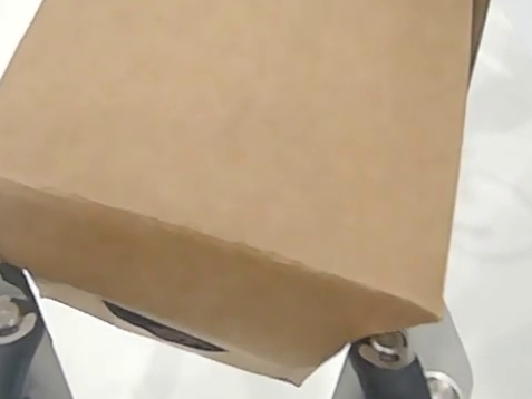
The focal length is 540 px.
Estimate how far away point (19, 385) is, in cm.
8.1
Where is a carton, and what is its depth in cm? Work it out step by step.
Pixel: (231, 99)
Opposite edges: (13, 56), (454, 195)
Apparent size = √((454 - 13)² + (195 - 56)²) = 462 px
Actual size ≈ 7.6 cm
Depth = focal length · actual size / apparent size = 540 · 7.6 / 462 = 8.9 cm
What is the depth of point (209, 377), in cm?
29.4
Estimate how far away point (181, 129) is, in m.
0.085
